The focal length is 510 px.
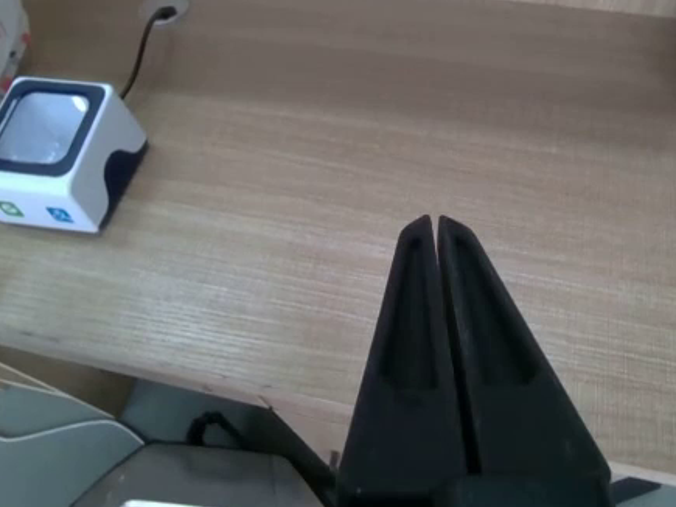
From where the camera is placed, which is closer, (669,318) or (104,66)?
(669,318)

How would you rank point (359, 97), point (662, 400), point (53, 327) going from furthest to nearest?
1. point (359, 97)
2. point (53, 327)
3. point (662, 400)

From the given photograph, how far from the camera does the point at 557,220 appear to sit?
41.2 centimetres

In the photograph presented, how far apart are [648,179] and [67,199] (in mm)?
487

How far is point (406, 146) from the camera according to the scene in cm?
47.2

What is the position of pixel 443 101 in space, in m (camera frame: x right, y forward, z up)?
(0.106, 0.499, 0.151)

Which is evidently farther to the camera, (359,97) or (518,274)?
(359,97)

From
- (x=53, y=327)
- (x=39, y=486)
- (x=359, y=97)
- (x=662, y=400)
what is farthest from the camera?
(x=39, y=486)

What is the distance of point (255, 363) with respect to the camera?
37.9 cm

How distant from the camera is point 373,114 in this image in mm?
499

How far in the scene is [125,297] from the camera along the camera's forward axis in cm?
42.0

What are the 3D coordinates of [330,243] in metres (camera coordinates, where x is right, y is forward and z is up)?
(-0.005, 0.425, 0.008)

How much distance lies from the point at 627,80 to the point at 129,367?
53.2 centimetres

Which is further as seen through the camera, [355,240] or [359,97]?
[359,97]

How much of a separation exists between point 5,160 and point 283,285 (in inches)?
9.61

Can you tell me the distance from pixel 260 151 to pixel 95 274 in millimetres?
177

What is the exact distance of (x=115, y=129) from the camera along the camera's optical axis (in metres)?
0.459

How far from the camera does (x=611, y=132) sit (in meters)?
0.455

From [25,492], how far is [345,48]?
1091mm

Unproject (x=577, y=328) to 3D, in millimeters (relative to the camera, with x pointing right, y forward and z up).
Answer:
(180, 362, -57)

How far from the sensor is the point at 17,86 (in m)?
0.463

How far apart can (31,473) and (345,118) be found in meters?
1.058

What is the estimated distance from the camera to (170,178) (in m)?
0.481
